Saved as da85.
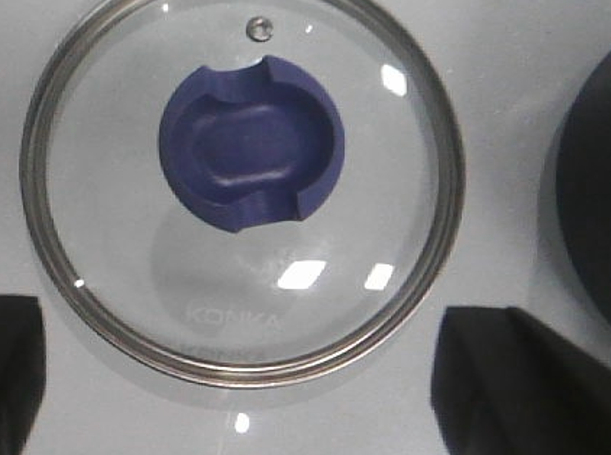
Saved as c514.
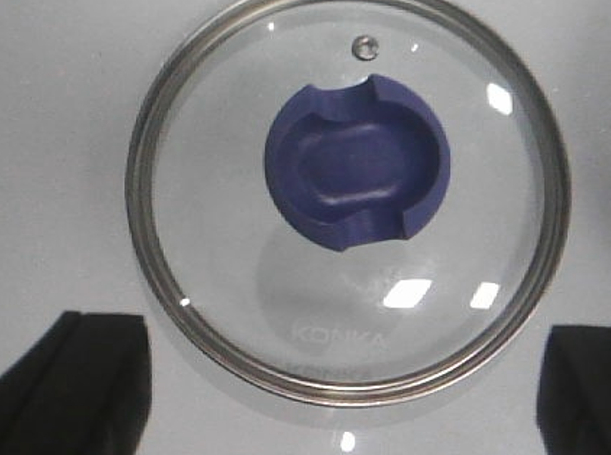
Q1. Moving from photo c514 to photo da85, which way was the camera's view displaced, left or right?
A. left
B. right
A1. B

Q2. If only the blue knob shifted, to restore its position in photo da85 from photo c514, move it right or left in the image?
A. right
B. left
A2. B

